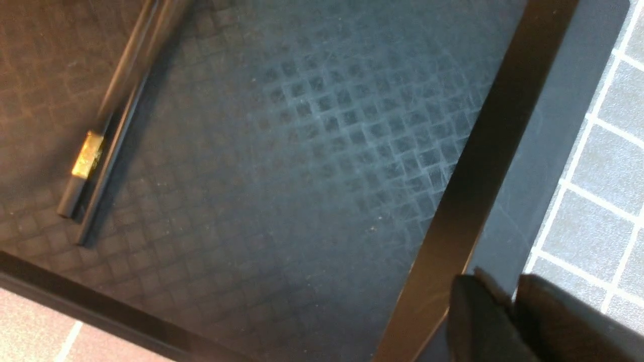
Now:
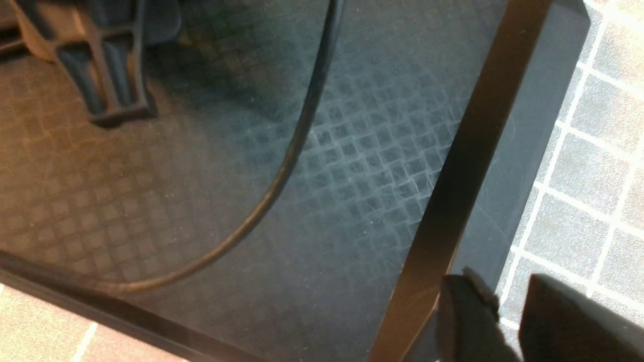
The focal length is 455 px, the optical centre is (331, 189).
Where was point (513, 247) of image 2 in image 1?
[531, 248]
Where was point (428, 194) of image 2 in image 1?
[443, 188]
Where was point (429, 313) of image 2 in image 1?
[441, 318]
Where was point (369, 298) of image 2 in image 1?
[375, 299]
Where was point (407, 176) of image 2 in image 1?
[420, 168]
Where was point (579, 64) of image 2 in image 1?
[612, 50]
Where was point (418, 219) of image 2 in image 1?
[431, 215]
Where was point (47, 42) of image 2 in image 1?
moved
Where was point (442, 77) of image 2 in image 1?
[462, 60]
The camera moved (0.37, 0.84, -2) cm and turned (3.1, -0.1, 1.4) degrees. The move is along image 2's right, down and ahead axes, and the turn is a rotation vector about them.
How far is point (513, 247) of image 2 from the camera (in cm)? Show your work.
In image 1: (531, 248)
Lens distortion: small
With the camera's turn undone = (531, 248) rotated by (-3.1, 0.1, -1.4) degrees = (535, 268)
Parallax in x = 535 - 513 = 22 px
Pixels from centre = 535 - 331 = 204 px
Depth = (focal length · move right - pixels from centre · move ahead) / parallax = (455 · 0.37 - 204 · (-2)) / 22 = (168.35 - (-408)) / 22 = 576.35 / 22 = 26.2 cm
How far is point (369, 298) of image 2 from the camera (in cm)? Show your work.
In image 1: (375, 299)
Lens distortion: small
With the camera's turn undone = (375, 299) rotated by (-3.1, 0.1, -1.4) degrees = (379, 324)
Parallax in y = 324 - 298 = 26 px
Pixels from centre = 324 - 189 = 135 px
Depth = (focal length · move down - pixels from centre · move ahead) / parallax = (455 · 0.84 - 135 · (-2)) / 26 = (382.2 - (-270)) / 26 = 652.2 / 26 = 25.1 cm
